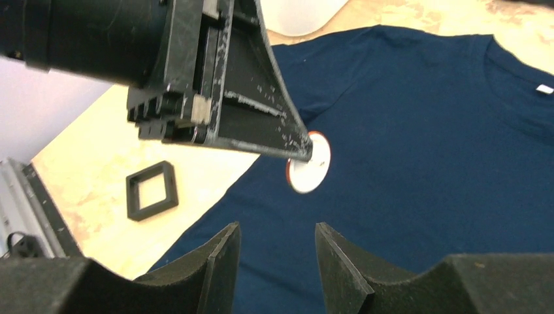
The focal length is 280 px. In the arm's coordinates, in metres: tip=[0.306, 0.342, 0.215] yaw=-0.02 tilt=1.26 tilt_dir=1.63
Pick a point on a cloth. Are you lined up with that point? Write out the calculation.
Cloth: at (426, 106)
Going straight down, the gripper lands at: (323, 278)
Offset right in the picture ~ 0.152 m
Offset up in the picture ~ 0.200 m
Picture right, in the arm's axes = (cos(yaw), sin(yaw)) = (cos(-0.02), sin(-0.02)) = (1.000, -0.020)
Picture up, in the arm's axes = (-sin(yaw), cos(yaw)) = (0.020, 1.000)
Move = offset right * picture right + offset up * picture up = 0.152 * (1.000, -0.020) + 0.200 * (0.020, 1.000) = (0.156, 0.197) m
New position = tip + move = (0.306, 0.342) + (0.156, 0.197) = (0.462, 0.539) m
Length of the move = sqrt(0.156**2 + 0.197**2) = 0.251 m
Lined up (within 0.02 m)? 0.251 >= 0.02, so no
